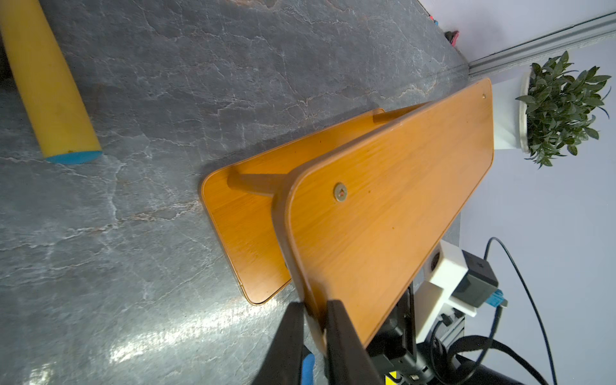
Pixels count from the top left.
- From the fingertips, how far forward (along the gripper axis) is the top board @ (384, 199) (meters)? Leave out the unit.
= 0.04
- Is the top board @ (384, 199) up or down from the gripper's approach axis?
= up
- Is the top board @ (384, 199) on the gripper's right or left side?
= right
